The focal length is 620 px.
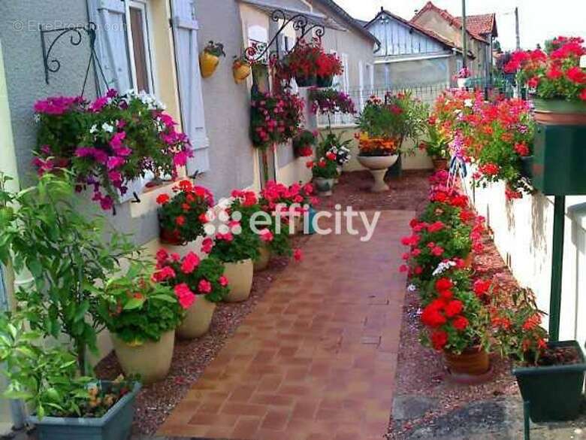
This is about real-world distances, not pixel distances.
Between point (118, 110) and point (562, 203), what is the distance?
2628 mm

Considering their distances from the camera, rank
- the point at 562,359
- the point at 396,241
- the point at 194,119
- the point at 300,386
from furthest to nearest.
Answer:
the point at 396,241 → the point at 194,119 → the point at 300,386 → the point at 562,359

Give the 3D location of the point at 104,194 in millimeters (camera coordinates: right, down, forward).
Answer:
(-1290, -175, 4230)

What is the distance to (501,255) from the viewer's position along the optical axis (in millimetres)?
6336

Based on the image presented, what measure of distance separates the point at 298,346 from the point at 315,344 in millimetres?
126

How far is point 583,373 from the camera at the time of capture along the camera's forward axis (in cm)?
308

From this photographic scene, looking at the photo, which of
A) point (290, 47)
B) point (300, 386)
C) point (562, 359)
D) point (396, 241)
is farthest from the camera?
point (290, 47)

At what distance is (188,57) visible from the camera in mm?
5754

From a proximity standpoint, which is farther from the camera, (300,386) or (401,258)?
(401,258)

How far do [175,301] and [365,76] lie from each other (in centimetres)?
1575

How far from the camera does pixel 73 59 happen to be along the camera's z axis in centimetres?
410

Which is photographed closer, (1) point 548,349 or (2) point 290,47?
(1) point 548,349

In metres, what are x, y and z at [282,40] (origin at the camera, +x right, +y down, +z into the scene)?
(-0.16, -2.70, 9.33)

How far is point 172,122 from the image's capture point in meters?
4.08

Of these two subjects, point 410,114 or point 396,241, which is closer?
point 396,241

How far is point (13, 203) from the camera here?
3.38 meters

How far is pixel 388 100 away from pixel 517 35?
719 cm

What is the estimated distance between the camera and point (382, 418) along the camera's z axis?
11.7 feet

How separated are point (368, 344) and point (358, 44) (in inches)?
538

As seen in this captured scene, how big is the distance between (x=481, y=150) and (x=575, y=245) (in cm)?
111

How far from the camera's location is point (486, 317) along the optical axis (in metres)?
3.75

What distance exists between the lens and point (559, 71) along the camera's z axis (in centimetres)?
323

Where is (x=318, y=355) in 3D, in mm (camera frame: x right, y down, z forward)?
(187, 977, 4461)
